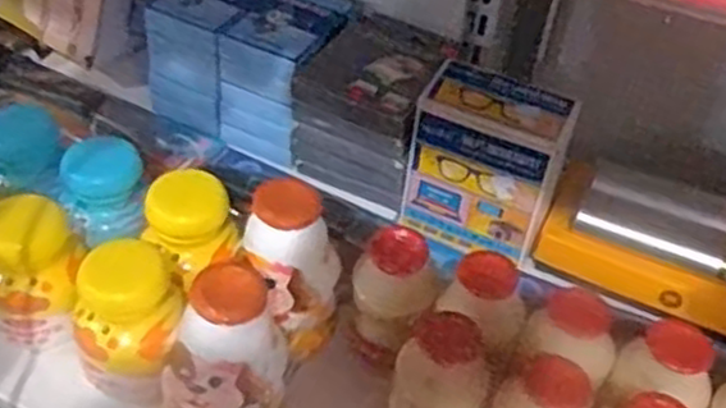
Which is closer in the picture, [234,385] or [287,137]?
[234,385]

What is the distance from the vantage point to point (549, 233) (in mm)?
539

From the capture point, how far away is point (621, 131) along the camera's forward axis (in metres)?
0.647

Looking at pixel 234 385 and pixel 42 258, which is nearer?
pixel 234 385

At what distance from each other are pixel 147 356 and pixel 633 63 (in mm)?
404

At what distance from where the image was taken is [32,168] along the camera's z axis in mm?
501

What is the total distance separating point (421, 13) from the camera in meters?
0.602

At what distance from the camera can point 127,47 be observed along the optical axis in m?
0.667

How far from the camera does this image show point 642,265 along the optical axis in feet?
1.720

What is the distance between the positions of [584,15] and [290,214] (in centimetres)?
30.4

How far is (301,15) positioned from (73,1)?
0.176 meters

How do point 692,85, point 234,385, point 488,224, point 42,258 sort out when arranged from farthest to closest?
1. point 692,85
2. point 488,224
3. point 42,258
4. point 234,385

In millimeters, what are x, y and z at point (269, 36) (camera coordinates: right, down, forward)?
(-62, -111, 561)

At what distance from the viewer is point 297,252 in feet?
1.406

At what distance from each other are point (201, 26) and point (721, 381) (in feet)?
1.240

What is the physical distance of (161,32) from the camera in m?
0.577

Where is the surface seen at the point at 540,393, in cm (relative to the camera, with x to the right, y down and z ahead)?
(7.8, 8.3, 38.2)

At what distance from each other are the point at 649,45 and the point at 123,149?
37.9 cm

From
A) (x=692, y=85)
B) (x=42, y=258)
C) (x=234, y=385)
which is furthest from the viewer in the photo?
(x=692, y=85)

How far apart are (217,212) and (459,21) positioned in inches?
9.37

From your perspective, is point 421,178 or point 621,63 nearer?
point 421,178

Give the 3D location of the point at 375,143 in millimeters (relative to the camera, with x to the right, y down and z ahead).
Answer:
(8, -39, 543)

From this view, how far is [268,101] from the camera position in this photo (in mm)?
569
